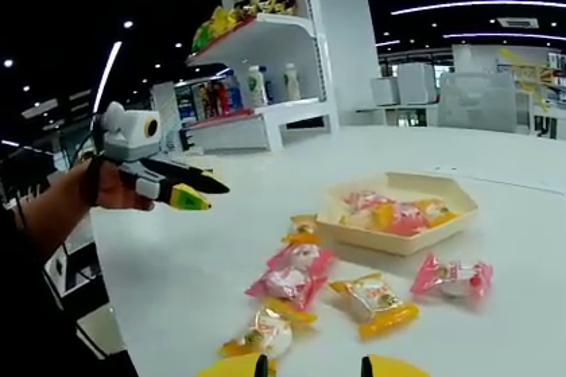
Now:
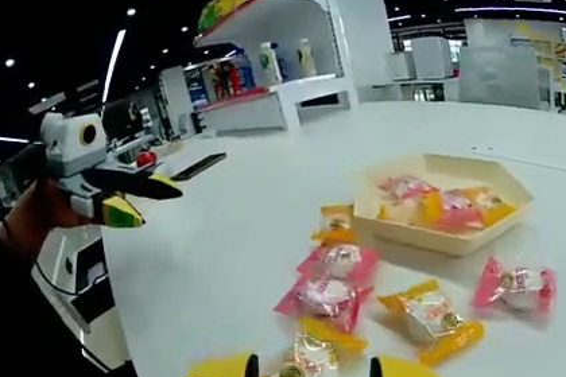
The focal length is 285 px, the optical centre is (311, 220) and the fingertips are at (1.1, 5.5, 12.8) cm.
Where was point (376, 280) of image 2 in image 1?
[330, 272]
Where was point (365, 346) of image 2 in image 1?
[314, 320]
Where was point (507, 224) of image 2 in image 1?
[451, 229]
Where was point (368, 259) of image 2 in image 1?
[325, 255]
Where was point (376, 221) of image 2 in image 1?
[336, 226]
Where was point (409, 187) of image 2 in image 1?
[366, 200]
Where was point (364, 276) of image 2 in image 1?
[320, 269]
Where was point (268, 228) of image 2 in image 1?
[245, 233]
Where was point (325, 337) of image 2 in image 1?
[282, 310]
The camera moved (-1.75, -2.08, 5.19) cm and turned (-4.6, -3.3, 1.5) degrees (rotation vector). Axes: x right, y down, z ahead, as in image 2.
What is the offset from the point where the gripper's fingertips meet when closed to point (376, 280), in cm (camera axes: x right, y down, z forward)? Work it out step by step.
In image 1: (330, 272)
Lens distortion: small
Without the rotation = (330, 272) rotated by (4.6, 3.3, -1.5) degrees = (347, 248)
Shift in y = 248 - 280 = -32 px
Pixels from centre = 248 - 220 = 28 px
Depth = (focal length * move down - pixels from centre * move ahead) / shift = (285 * (-2.08) - 28 * 5.19) / (-32) = (-592.8 - 145.32) / (-32) = -738.12 / (-32) = 23.1 cm
Right of the camera ~ 5.5 cm
Down from the camera ~ 5.1 cm
From the fingertips = (right, down, depth) - fingertips = (5.5, 5.1, 23.1) - (1.1, 5.5, 12.8) = (4.4, -0.4, 10.3) cm
Would the fingertips close on that exact spot? no
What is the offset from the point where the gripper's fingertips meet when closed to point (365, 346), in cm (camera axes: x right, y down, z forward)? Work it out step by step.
In image 1: (314, 320)
Lens distortion: too large to triangulate
Estimated depth ~ 16.9 cm
Right of the camera ~ 3.5 cm
Down from the camera ~ 8.2 cm
From the fingertips = (right, down, depth) - fingertips = (3.5, 8.2, 16.9) - (1.1, 5.5, 12.8) = (2.4, 2.7, 4.1) cm
Would the fingertips close on that exact spot? no
